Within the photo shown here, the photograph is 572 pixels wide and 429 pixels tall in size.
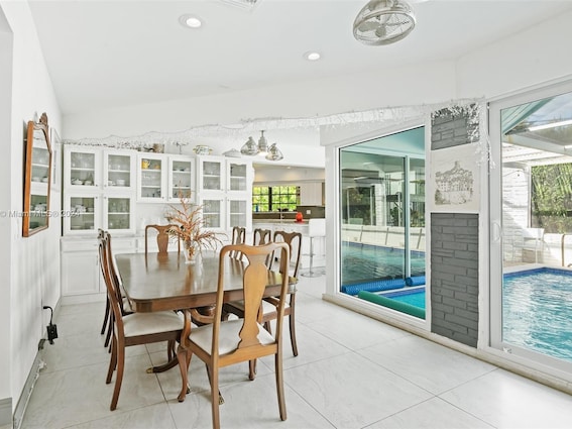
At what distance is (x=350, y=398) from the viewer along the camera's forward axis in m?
2.24

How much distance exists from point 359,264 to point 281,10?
349 centimetres

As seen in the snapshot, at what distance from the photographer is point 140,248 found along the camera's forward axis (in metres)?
4.92

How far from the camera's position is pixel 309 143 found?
22.8ft

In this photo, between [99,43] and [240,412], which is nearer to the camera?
[240,412]

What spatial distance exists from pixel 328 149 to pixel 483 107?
2196mm

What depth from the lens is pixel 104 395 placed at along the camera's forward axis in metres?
2.20

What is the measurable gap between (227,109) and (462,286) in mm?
2794

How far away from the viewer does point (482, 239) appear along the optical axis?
9.31ft

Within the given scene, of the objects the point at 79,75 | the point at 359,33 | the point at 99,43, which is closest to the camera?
the point at 359,33

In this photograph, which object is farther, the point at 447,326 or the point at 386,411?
the point at 447,326

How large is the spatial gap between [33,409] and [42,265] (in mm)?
1320

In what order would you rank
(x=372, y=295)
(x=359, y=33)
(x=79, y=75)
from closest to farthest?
(x=359, y=33), (x=79, y=75), (x=372, y=295)

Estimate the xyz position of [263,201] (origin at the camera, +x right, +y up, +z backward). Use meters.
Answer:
(-0.73, 0.43, -10.95)

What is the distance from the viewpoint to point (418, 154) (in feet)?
13.8

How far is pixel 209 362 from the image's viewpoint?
74.2 inches

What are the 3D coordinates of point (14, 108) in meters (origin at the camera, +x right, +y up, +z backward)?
(-1.55, 0.61, -1.87)

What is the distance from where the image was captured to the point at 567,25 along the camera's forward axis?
2243 millimetres

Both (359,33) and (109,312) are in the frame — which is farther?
(109,312)

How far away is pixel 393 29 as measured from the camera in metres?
1.78

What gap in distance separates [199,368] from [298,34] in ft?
8.51

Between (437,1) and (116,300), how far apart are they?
106 inches

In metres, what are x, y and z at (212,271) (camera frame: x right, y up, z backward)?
(-0.62, -0.48, -2.83)
